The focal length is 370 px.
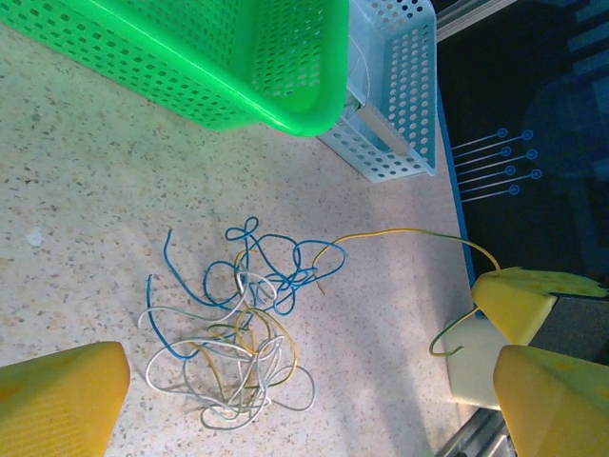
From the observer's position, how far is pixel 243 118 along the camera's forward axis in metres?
0.258

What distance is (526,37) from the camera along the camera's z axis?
2.175ft

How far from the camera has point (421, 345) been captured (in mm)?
493

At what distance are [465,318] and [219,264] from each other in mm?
435

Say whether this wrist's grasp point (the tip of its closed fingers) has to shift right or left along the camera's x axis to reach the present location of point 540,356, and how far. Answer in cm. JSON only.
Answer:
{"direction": "right", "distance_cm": 5.1}

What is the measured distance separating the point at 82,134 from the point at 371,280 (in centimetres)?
32.3

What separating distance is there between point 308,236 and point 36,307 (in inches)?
9.01

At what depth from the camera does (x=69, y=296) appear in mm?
209

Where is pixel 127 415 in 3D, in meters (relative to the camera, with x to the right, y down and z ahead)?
(-0.105, 0.112, 0.219)

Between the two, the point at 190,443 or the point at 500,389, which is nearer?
the point at 500,389

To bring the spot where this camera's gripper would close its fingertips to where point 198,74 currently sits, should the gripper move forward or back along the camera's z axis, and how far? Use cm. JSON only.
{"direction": "forward", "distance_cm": 9.3}

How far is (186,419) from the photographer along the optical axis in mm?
244

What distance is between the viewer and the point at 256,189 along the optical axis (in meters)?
0.329

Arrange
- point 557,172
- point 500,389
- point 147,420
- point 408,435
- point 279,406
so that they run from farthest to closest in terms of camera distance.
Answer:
1. point 557,172
2. point 408,435
3. point 279,406
4. point 147,420
5. point 500,389

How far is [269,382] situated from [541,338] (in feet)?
0.655

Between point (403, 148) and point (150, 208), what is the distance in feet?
0.818

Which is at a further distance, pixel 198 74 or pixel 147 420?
pixel 147 420

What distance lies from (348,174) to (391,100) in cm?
15.3

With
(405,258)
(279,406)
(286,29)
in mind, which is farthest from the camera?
(405,258)

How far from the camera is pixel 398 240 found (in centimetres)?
50.0

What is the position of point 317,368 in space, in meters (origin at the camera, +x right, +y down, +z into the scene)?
(0.012, 0.130, 0.342)

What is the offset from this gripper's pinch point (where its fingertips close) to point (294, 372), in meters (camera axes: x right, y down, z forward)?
(-0.010, 0.091, 0.228)

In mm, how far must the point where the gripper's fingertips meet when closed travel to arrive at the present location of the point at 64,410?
53

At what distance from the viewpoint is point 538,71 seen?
0.650m

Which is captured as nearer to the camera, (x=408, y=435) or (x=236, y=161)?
(x=236, y=161)

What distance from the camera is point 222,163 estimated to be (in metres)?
0.307

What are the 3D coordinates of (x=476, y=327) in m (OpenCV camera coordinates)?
(0.246, 0.143, 0.527)
